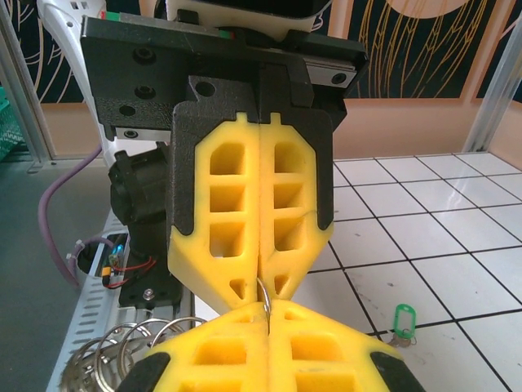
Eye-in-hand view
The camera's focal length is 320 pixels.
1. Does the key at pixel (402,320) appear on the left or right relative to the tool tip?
Right
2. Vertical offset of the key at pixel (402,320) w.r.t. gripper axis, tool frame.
Down: 8.6 in
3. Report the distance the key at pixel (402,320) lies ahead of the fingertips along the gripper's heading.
7.9 in
